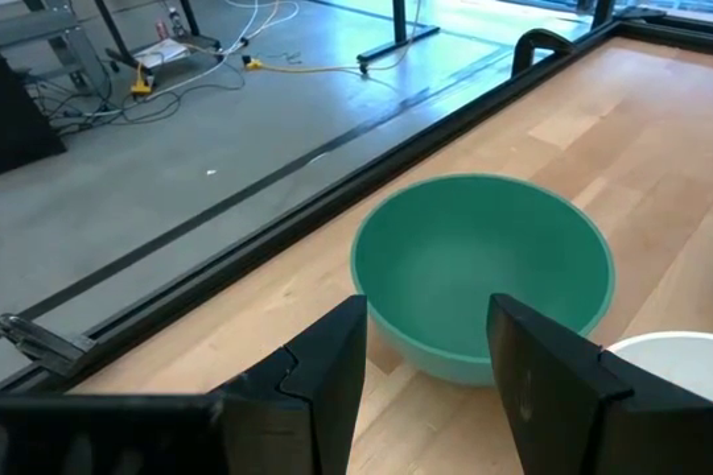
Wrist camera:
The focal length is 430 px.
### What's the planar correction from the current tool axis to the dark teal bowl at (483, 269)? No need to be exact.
Right: 6 cm / down: 7 cm.

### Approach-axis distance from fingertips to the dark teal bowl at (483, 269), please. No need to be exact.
Roughly 19 cm.

